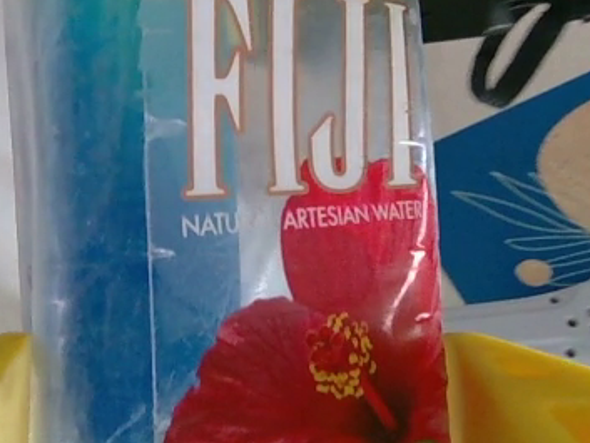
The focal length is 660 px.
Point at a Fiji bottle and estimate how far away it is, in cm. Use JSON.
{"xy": [221, 116], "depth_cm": 7.4}
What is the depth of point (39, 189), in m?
0.077
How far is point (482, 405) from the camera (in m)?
0.077
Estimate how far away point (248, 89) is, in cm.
7.6
